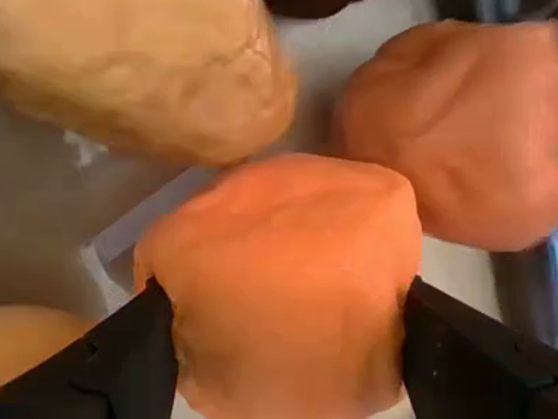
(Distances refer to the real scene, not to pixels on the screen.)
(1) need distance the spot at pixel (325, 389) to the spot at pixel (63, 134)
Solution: 3.8 inches
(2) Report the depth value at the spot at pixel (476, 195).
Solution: 5.1 inches
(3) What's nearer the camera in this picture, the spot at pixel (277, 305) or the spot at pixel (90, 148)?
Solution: The spot at pixel (277, 305)
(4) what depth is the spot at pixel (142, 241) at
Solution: 3.8 inches
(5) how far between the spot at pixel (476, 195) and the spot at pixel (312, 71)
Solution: 2.8 inches
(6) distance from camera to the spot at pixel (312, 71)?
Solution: 6.5 inches
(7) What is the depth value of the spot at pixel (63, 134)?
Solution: 5.0 inches
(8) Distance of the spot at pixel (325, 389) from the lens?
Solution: 3.5 inches
